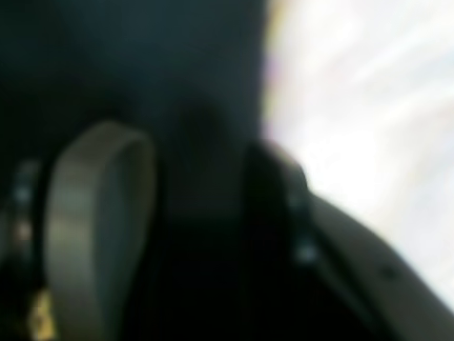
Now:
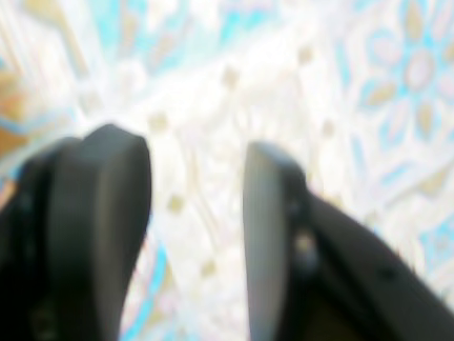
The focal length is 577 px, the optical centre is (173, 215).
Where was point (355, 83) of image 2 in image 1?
out of view
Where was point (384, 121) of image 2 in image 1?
out of view
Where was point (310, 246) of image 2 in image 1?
on the gripper
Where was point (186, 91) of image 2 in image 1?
out of view
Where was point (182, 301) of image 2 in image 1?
out of view
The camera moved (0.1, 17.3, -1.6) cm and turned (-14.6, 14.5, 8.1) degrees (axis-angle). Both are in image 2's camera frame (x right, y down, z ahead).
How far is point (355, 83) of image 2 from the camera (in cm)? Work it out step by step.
Same point in image 1: out of view, so can't triangulate
Depth ≈ 24.8 cm
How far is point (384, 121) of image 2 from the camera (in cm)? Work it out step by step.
Same point in image 1: out of view, so can't triangulate
Depth ≈ 25.9 cm
